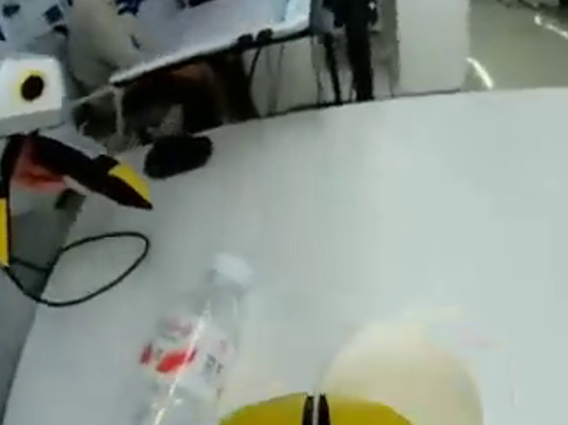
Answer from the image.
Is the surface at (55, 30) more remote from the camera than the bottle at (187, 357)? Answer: yep
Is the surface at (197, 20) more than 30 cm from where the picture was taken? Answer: yep
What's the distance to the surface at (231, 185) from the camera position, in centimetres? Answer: Around 43.7 cm.
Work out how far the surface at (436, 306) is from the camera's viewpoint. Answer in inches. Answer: 10.7 in from the camera.
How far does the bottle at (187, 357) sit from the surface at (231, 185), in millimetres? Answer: It's about 246 mm.
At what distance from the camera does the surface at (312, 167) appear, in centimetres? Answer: About 42.7 cm.
